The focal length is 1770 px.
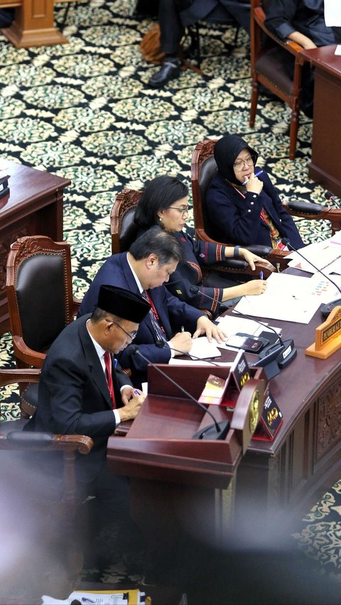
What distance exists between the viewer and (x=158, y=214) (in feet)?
25.9

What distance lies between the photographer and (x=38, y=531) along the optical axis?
6.13m

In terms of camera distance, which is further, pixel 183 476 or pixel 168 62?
pixel 168 62

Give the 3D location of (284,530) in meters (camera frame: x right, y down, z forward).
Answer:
(0.43, 0.86, 6.64)

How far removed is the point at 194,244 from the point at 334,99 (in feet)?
11.0

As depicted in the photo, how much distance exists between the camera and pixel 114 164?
42.0 ft

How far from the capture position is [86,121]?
13891mm

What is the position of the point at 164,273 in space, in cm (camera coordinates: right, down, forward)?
(-2, -11, 704)

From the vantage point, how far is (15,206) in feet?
28.9

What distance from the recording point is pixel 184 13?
14.6 metres

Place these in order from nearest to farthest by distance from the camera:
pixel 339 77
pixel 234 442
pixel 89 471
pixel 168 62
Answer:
pixel 234 442
pixel 89 471
pixel 339 77
pixel 168 62

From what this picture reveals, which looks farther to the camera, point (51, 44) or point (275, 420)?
point (51, 44)

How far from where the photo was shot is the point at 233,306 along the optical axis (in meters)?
7.59

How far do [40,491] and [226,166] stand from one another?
2.93 metres

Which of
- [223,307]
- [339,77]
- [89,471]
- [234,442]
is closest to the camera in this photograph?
[234,442]

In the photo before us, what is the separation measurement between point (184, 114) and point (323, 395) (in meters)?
7.53

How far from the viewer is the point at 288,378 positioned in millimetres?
6566

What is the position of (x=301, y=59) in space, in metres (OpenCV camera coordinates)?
(0.89, -1.65, 12.02)

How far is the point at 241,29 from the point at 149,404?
11678 millimetres

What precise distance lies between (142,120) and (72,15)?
12.7 ft

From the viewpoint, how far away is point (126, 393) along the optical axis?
262 inches

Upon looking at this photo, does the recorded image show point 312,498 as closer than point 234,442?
No

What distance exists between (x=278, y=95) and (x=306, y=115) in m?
0.95
